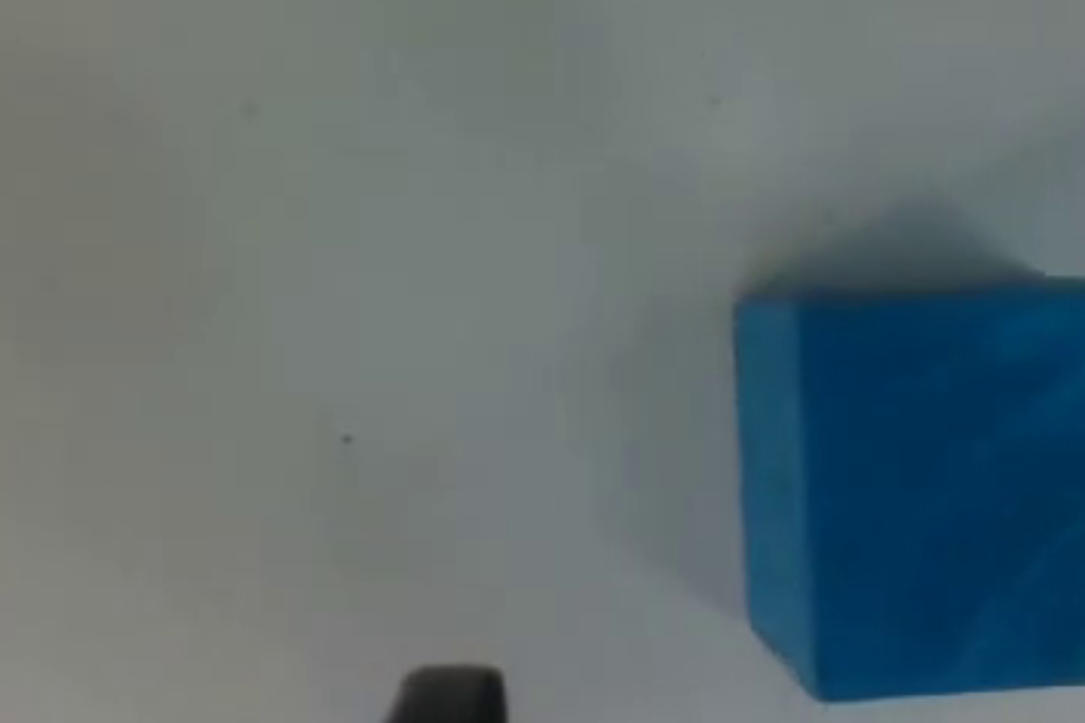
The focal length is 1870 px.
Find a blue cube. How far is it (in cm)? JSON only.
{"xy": [973, 461], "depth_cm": 22.8}
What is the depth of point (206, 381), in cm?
27.1
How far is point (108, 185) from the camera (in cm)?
27.0
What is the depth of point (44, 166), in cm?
27.0
